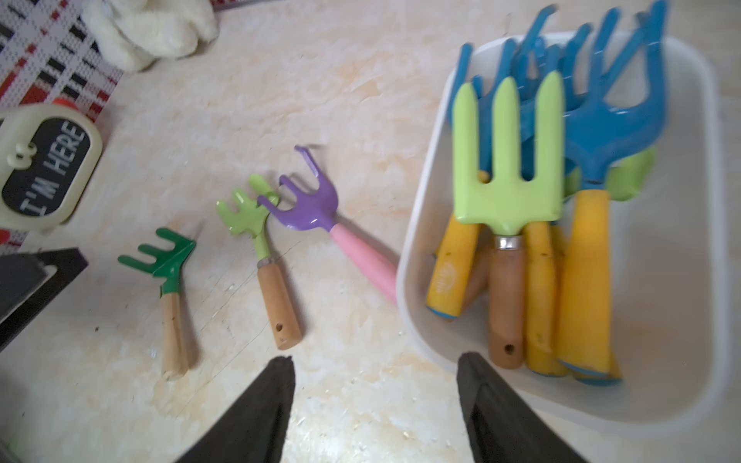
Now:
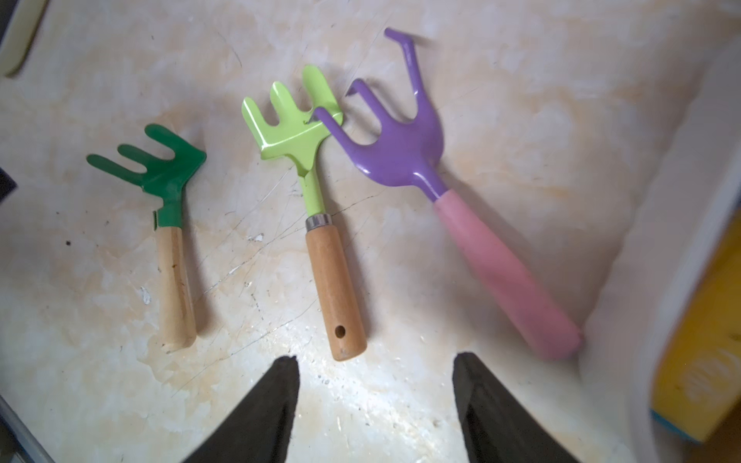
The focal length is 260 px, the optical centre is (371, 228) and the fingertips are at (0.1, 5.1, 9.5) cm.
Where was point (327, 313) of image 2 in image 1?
[271, 318]
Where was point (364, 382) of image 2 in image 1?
[305, 367]
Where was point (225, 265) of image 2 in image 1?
[209, 312]
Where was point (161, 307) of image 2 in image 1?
[163, 352]
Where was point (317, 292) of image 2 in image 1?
[266, 309]
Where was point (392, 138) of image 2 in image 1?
[304, 203]
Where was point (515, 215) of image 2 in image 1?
[382, 231]
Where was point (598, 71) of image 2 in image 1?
[413, 142]
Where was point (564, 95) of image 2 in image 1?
[398, 158]
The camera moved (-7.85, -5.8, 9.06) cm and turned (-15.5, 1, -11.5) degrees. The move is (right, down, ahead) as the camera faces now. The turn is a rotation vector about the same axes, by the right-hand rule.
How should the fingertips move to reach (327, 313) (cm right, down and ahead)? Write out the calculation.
Same point in image 1: (271, 318)
Lens distortion: small
Without the rotation = (271, 318) rotated by (15.5, -1, 11.5) degrees = (262, 224)
Parallax in y = 224 - 313 = -89 px
Pixels from centre = 224 - 228 = -4 px
Depth = (focal length * move down - pixels from centre * move ahead) / parallax = (260 * (-5.8) - (-4) * 9.06) / (-89) = (-1508 - (-36.24)) / (-89) = -1471.76 / (-89) = 16.5 cm
Right of the camera: about -2.8 cm
Down from the camera: about 5.0 cm
Offset = (right, down, depth) - fingertips = (-2.8, 5.0, 16.5) - (0.1, 5.1, 9.5) = (-2.9, -0.1, 7.0) cm
Is that point where the fingertips would close? no
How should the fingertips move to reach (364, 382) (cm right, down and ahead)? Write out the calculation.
Same point in image 1: (305, 367)
Lens distortion: small
Without the rotation = (305, 367) rotated by (15.5, -1, 11.5) degrees = (289, 273)
Parallax in y = 273 - 382 = -109 px
Pixels from centre = 273 - 228 = 45 px
Depth = (focal length * move down - pixels from centre * move ahead) / parallax = (260 * (-5.8) - 45 * 9.06) / (-109) = (-1508 - 407.7) / (-109) = -1915.7 / (-109) = 17.6 cm
Right of the camera: about -0.5 cm
Down from the camera: about 9.8 cm
Offset = (right, down, depth) - fingertips = (-0.5, 9.8, 17.6) - (0.1, 5.1, 9.5) = (-0.6, 4.7, 8.1) cm
Is that point where the fingertips would close? no
